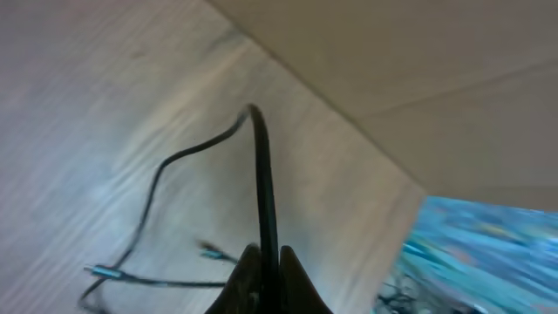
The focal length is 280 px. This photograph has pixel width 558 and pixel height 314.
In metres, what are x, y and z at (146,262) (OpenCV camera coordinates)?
(-0.159, 0.131, 0.342)

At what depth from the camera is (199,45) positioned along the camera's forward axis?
381mm

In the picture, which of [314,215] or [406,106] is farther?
[314,215]

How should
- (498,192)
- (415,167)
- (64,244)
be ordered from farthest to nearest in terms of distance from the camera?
(415,167)
(498,192)
(64,244)

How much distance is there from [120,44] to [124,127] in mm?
105

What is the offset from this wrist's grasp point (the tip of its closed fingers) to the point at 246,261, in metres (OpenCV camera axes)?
(-0.008, -0.005, -0.016)

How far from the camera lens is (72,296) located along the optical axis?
12.42 inches

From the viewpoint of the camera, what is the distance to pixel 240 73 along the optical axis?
0.397 meters

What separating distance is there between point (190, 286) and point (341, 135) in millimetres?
302

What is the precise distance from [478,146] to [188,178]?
1.146 feet

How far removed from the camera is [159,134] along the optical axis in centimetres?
35.7

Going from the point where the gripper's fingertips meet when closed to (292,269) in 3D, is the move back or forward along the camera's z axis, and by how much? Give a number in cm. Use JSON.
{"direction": "back", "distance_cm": 2.1}

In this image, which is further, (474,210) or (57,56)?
(474,210)

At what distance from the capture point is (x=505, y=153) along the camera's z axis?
30.5cm

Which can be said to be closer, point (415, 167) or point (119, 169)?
point (119, 169)

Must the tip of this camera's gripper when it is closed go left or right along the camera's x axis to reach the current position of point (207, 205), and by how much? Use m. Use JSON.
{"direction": "left", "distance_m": 0.090}

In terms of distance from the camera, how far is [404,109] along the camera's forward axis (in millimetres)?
345

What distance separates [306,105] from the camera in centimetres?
42.7

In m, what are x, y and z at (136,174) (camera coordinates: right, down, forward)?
(-0.172, 0.024, 0.345)

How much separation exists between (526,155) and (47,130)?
52.2 centimetres

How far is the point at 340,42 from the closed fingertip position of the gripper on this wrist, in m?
0.276

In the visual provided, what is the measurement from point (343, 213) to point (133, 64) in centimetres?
35.7

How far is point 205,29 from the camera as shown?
15.17 inches

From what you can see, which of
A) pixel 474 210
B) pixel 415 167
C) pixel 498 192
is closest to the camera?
pixel 498 192

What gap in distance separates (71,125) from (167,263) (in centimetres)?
20.1

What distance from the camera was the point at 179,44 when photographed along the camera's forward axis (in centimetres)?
37.3

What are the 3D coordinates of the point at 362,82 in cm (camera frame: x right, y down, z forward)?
(10.5, -9.0, 34.7)
